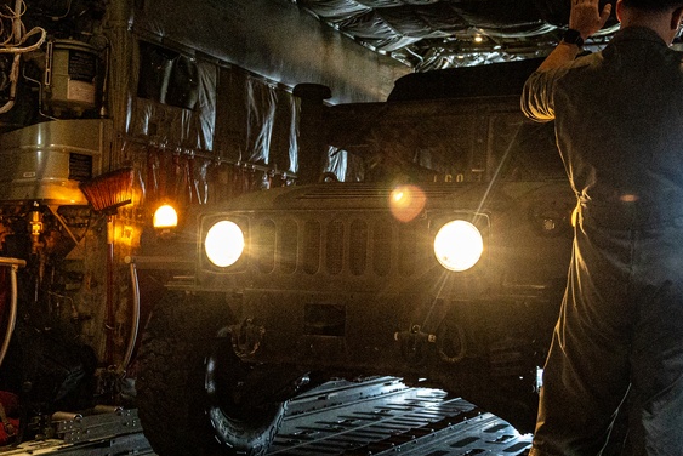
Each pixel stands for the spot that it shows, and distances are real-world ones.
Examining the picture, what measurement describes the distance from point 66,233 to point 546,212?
4111 millimetres

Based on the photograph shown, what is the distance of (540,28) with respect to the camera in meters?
6.01

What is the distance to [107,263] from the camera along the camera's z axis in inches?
252

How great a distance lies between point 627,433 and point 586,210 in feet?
2.09

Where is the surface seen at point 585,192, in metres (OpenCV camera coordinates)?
(0.69, -0.10, 2.52)

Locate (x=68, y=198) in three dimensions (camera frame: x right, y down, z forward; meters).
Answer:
(-1.85, -0.20, 6.36)

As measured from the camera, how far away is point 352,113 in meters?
4.98

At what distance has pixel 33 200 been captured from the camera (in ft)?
20.9

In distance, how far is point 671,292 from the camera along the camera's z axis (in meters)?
2.33

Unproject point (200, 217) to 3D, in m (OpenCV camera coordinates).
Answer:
(-0.66, -0.05, 4.33)

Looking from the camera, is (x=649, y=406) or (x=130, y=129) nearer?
(x=649, y=406)

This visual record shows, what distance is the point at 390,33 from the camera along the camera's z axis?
21.9 ft

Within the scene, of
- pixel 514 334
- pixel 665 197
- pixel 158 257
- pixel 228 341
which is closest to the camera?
pixel 665 197

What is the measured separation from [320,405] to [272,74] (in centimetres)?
291

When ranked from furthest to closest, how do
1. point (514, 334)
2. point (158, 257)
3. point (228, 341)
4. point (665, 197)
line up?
point (158, 257) > point (228, 341) > point (514, 334) > point (665, 197)

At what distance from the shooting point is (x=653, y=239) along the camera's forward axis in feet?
7.69

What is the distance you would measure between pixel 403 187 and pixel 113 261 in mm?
3094

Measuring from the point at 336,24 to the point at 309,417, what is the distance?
9.40ft

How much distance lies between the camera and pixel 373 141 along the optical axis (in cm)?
487

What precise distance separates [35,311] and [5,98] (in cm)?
148

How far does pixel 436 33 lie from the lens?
6.52m

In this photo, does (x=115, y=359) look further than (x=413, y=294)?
Yes

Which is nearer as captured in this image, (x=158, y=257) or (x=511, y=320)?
(x=511, y=320)
